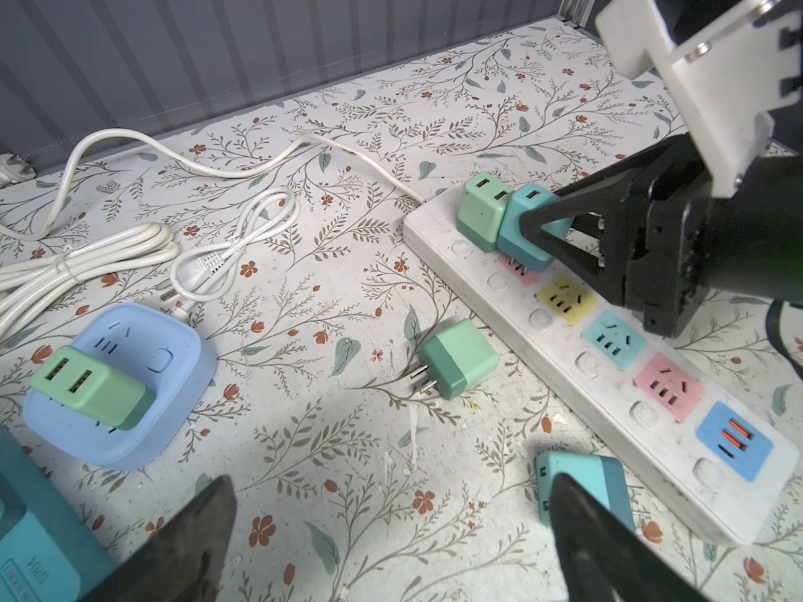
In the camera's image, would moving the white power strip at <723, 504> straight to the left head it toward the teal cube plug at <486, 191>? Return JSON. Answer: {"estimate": "yes"}
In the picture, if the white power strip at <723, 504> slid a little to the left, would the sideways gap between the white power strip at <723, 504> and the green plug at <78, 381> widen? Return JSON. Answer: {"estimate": "no"}
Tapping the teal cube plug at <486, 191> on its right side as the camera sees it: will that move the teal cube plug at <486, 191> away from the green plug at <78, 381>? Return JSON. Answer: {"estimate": "no"}
